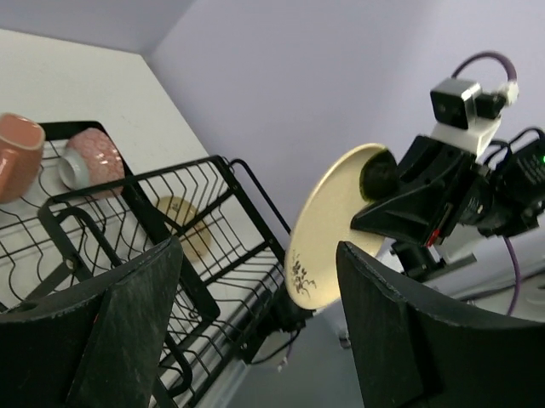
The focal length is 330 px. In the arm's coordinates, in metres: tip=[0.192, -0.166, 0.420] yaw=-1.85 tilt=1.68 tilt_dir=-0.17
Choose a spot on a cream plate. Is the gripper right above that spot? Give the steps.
Cream plate: at (322, 225)
Spot straight below the gripper: left of the image
Error right in the image: about 0.097 m
Error up in the image: about 0.102 m
Image right, in the arm's axes = (cos(yaw), sin(yaw)) = (cos(-1.85), sin(-1.85)) = (-0.276, -0.961)
Image up, in the arm's axes = (-sin(yaw), cos(yaw)) = (0.961, -0.276)
Move = error right * image right + error up * image up = 0.097 * (-0.276, -0.961) + 0.102 * (0.961, -0.276) = (0.071, -0.121) m
Target = tip + move = (0.192, -0.166) + (0.071, -0.121) = (0.263, -0.287) m
Distance to move = sqrt(0.071^2 + (-0.121)^2) = 0.140 m
Lined up (within 0.02 m)? 0.140 >= 0.02, so no
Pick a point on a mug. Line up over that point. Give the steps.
Mug: at (21, 135)
Spot straight below the gripper: left of the image
Error right in the image: about -0.142 m, after correcting for the viewing angle (in raw pixels, the point is right of the landing spot)
Error up in the image: about 0.252 m
Image right, in the arm's axes = (cos(yaw), sin(yaw)) = (cos(-1.85), sin(-1.85)) = (-0.276, -0.961)
Image up, in the arm's axes = (-sin(yaw), cos(yaw)) = (0.961, -0.276)
Move = error right * image right + error up * image up = -0.142 * (-0.276, -0.961) + 0.252 * (0.961, -0.276) = (0.281, 0.067) m
Target = tip + move = (0.192, -0.166) + (0.281, 0.067) = (0.473, -0.099) m
Distance to move = sqrt(0.281^2 + 0.067^2) = 0.289 m
Lined up before the move (within 0.02 m)? 0.289 >= 0.02, so no
